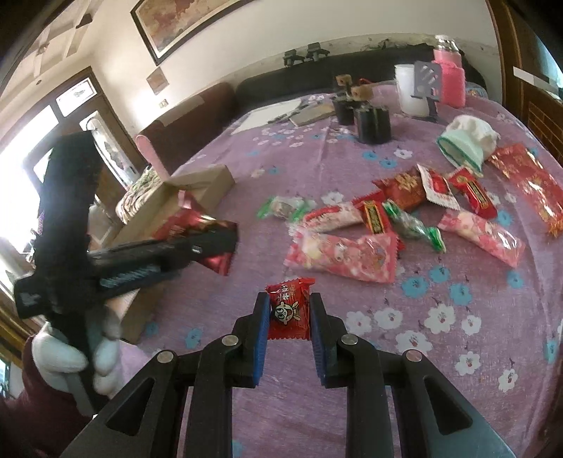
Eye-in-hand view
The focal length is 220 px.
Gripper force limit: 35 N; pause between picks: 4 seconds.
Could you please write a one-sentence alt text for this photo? A black robotic gripper holds a small wrapped item above a table scattered with colourful packets.
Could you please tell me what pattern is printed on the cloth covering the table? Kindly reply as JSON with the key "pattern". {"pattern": "floral"}
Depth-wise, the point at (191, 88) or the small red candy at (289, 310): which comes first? The small red candy at (289, 310) is nearer.
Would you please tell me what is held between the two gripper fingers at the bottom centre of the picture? A small red wrapped item
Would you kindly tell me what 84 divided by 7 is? 12
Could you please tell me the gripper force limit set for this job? 35 N
